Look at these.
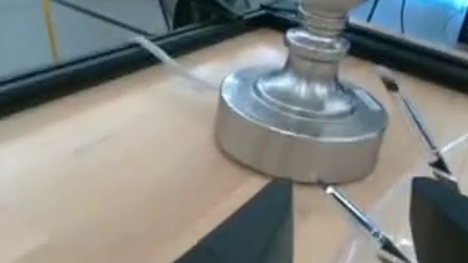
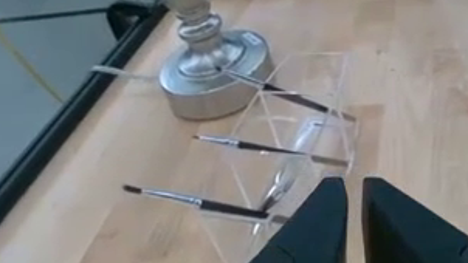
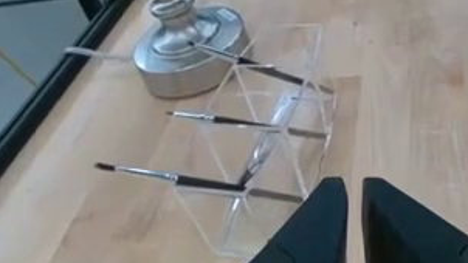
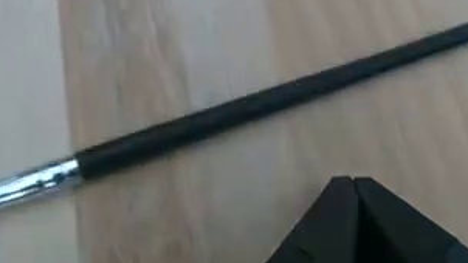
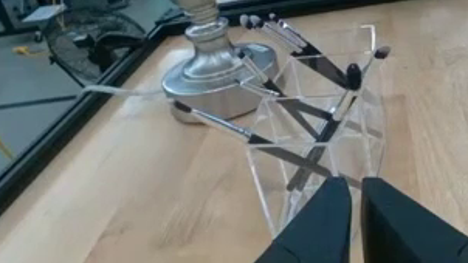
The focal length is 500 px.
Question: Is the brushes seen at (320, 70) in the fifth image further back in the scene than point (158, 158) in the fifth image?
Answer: No

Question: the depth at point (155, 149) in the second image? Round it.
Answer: Somewhere near 0.53 m.

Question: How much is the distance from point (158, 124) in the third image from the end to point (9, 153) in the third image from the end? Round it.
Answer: I'd say 0.16 m.

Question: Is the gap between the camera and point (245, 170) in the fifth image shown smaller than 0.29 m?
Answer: No

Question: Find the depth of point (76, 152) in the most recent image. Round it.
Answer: It's roughly 0.53 m from the lens.

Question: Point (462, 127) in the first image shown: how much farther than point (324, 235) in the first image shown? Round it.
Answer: Something like 0.16 m.

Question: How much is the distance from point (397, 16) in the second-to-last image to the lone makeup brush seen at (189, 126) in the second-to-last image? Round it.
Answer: I'd say 0.06 m.

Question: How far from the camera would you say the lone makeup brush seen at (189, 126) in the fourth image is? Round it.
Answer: The camera is 0.11 m from the lone makeup brush seen at (189, 126) in the fourth image.

